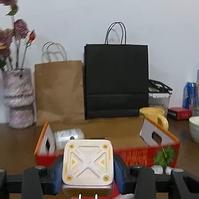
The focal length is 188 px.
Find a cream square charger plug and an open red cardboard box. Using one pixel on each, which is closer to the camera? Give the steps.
Cream square charger plug: at (88, 163), depth ~ 12.6 cm
Open red cardboard box: at (135, 156), depth ~ 39.5 cm
Comparison: 12.6 < 39.5
Closer to the camera: cream square charger plug
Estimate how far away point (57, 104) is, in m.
0.772
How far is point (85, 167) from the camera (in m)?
0.124
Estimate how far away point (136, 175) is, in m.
0.104
